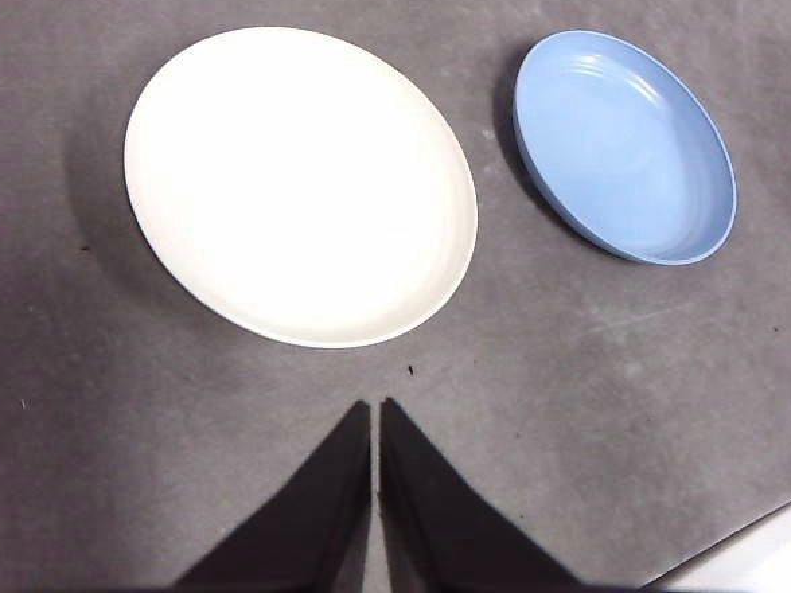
sideways offset the white plate at column 300, row 183 vs gripper
I need it in centimeters. Format: JSON Count right as positive.
Answer: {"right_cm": -4.7}
Give the lateral move that would center the gripper on the blue plate at column 624, row 144. I need it in centimeters. Format: JSON Count right as positive.
Answer: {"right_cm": 19.7}
Along the tool's pointing axis, how far past the tip is the blue plate at column 624, row 144, in centimeters? Format: JSON
Answer: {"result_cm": 38.8}
